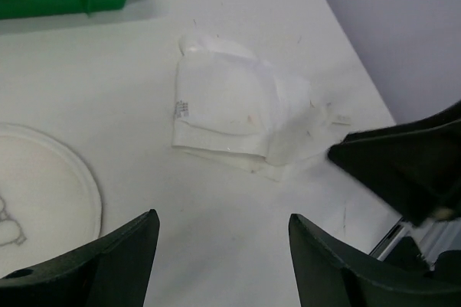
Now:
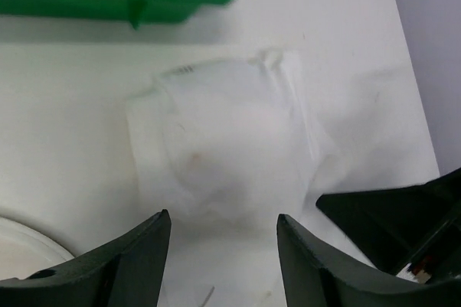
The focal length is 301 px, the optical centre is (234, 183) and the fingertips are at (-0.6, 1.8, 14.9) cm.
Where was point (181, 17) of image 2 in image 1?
[119, 5]
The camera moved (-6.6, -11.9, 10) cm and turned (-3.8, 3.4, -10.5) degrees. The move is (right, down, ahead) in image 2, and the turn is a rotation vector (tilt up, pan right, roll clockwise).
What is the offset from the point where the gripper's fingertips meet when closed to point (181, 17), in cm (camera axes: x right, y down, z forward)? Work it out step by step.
In image 1: (119, 5)
Lens distortion: too large to triangulate
Estimated depth ≈ 22.5 cm
Right of the camera ≈ -4.0 cm
Down from the camera ≈ -12.6 cm
From the fingertips = (right, down, depth) - fingertips = (-4.0, -12.6, 22.5) - (-0.6, 1.8, 14.9) = (-3.4, -14.4, 7.6) cm
Is that point where the fingertips would close? no
